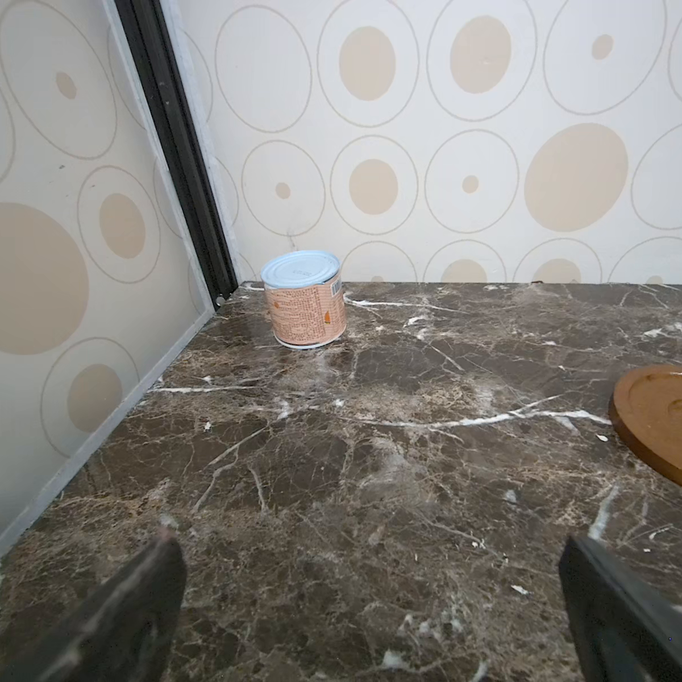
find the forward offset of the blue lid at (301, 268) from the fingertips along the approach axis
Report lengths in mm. 288
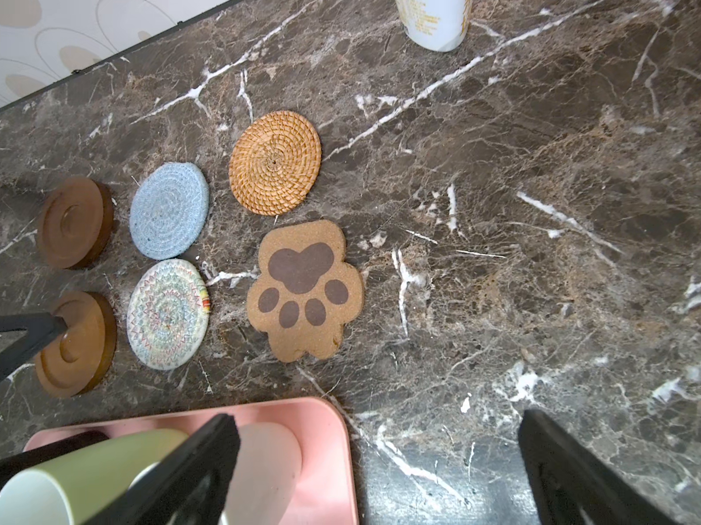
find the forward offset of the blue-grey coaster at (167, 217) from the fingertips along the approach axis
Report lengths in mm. 250
